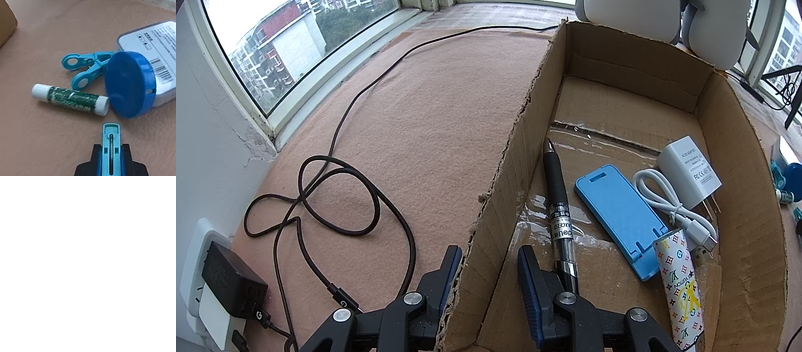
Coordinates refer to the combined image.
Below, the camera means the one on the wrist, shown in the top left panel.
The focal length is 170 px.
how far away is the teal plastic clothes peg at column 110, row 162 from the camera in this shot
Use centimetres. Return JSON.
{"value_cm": 10.2}

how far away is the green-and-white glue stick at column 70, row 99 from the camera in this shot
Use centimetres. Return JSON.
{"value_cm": 13.6}

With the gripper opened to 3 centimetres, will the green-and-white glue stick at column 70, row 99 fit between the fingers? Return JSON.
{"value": true}

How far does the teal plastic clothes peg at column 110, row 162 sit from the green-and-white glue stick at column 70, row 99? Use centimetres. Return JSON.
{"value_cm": 6.2}

